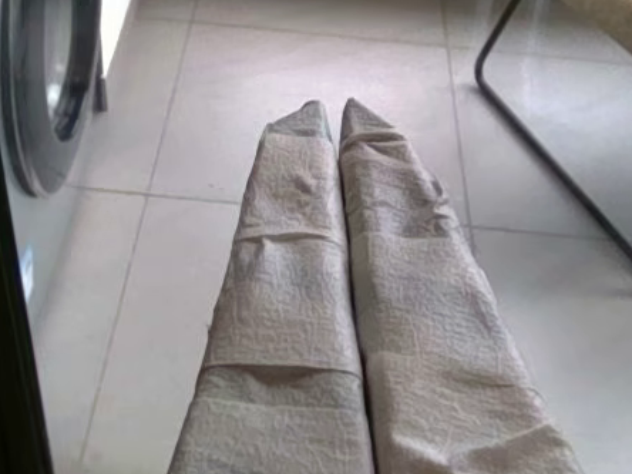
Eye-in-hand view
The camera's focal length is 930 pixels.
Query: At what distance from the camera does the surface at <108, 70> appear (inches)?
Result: Approximately 75.4 in.
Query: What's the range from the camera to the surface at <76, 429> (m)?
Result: Its depth is about 1.388 m.
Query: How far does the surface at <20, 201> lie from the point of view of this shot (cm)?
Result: 119.1 cm.
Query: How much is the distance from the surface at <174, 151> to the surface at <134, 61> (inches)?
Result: Straight line: 11.5 in.
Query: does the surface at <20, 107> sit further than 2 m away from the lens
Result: nope
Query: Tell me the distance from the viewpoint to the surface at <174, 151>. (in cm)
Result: About 181.6 cm.
